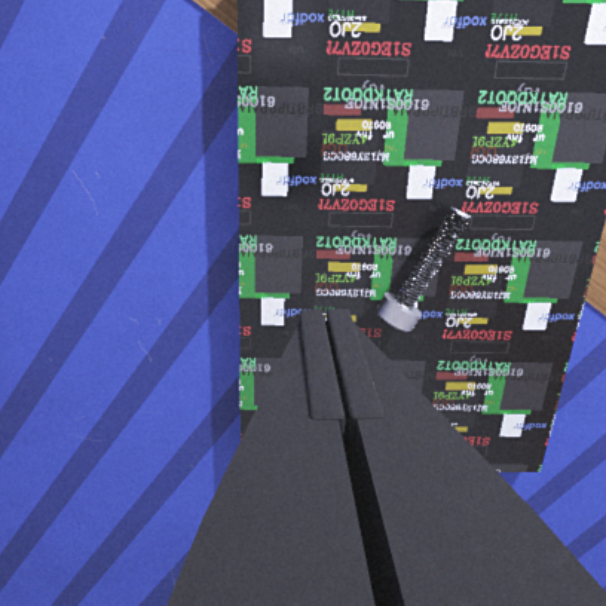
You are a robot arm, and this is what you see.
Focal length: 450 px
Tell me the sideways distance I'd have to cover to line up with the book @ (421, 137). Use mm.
Just about 51 mm right.
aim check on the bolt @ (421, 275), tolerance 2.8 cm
No
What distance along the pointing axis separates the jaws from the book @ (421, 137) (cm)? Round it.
Around 11 cm forward.
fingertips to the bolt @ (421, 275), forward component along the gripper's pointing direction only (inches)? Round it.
4 in forward.
